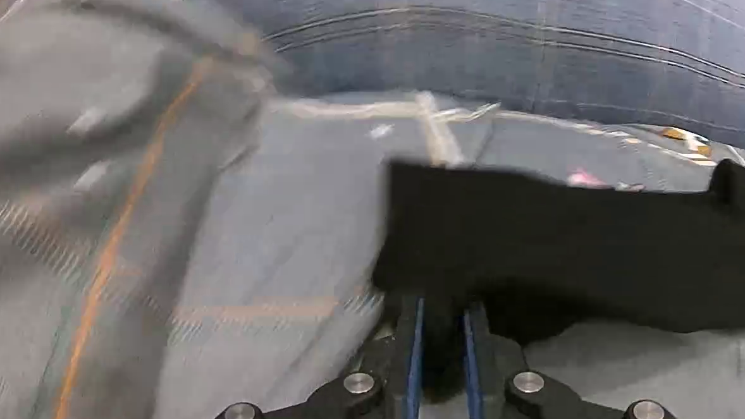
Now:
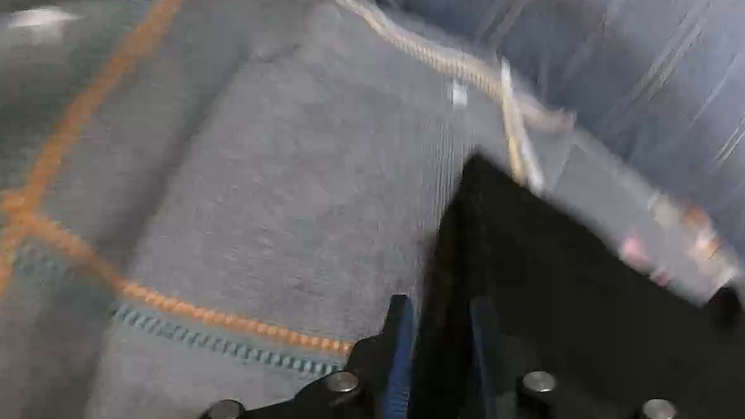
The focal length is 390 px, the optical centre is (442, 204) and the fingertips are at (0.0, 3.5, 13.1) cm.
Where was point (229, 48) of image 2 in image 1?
[202, 169]
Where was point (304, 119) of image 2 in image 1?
[268, 187]
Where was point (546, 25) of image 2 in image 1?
[433, 43]
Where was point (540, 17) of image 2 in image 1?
[425, 40]
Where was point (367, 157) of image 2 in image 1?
[324, 193]
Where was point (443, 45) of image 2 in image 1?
[365, 102]
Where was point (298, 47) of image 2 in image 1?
[252, 147]
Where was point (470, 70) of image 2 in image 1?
[393, 109]
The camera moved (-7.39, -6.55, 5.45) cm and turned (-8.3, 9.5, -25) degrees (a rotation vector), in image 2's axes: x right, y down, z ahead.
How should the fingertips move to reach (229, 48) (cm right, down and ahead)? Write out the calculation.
Match in image 1: (202, 169)
Lens distortion: too large to triangulate
Estimated depth ≈ 13.9 cm
Right of the camera ≈ -9.1 cm
Down from the camera ≈ -6.7 cm
From the fingertips = (right, down, depth) − fingertips = (-9.1, -6.7, 13.9) − (0.0, 3.5, 13.1) = (-9.1, -10.2, 0.8) cm
Would the fingertips close on that exact spot? no
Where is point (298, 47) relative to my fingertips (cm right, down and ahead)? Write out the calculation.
Match in image 1: (252, 147)
Lens distortion: too large to triangulate
Estimated depth ≈ 17.8 cm
Right of the camera ≈ -7.4 cm
Down from the camera ≈ -8.1 cm
From the fingertips = (right, down, depth) − fingertips = (-7.4, -8.1, 17.8) − (0.0, 3.5, 13.1) = (-7.4, -11.6, 4.7) cm
Would the fingertips close on that exact spot? no
